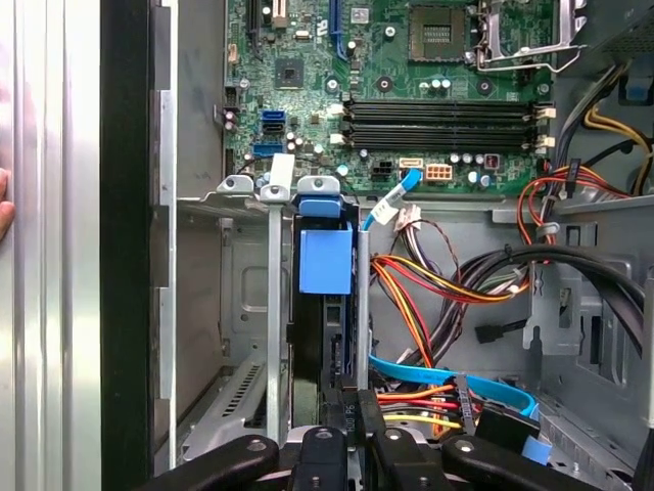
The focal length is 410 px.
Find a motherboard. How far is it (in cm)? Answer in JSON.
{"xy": [371, 89], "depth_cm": 30.3}
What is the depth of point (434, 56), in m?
0.30
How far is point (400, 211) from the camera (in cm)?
31.1
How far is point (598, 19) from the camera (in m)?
0.26
